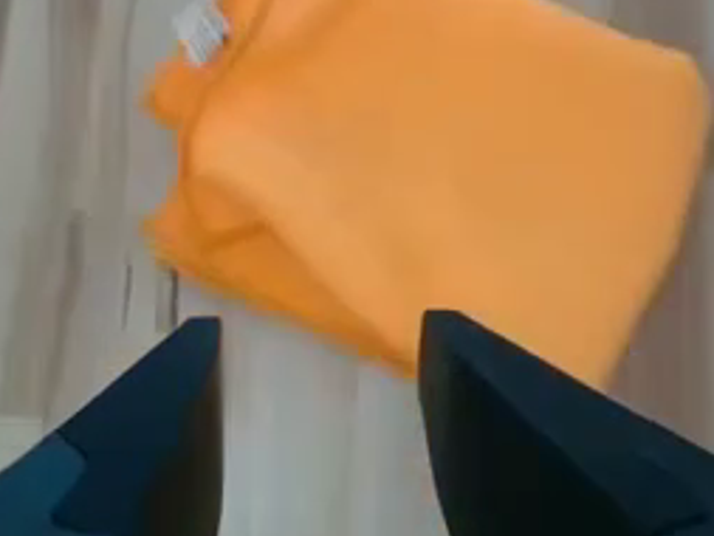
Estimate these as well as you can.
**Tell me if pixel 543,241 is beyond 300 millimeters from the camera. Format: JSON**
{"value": true}

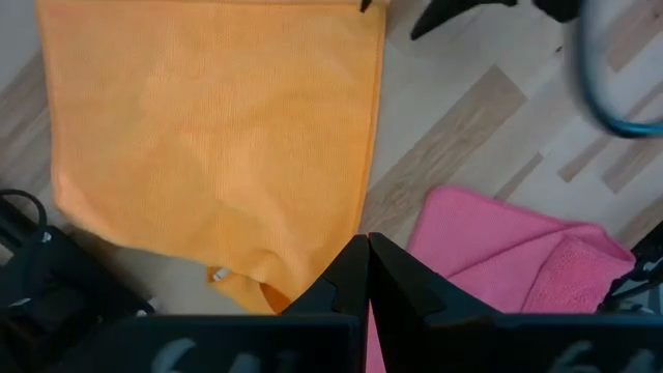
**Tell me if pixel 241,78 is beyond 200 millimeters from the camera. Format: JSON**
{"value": true}

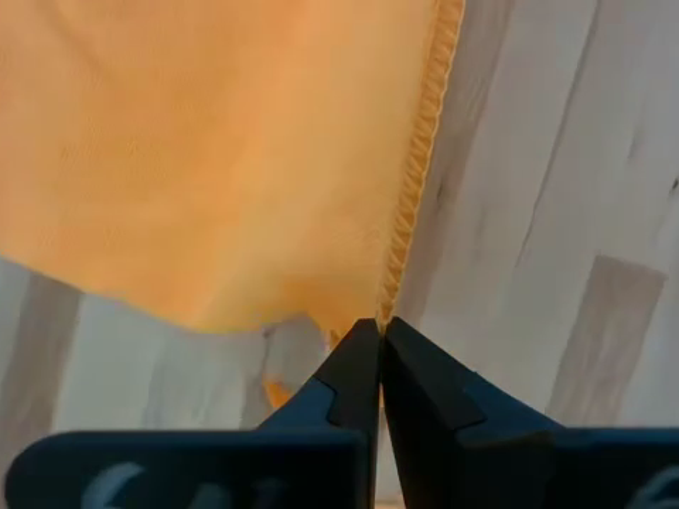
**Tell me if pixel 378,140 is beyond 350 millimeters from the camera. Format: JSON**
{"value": false}

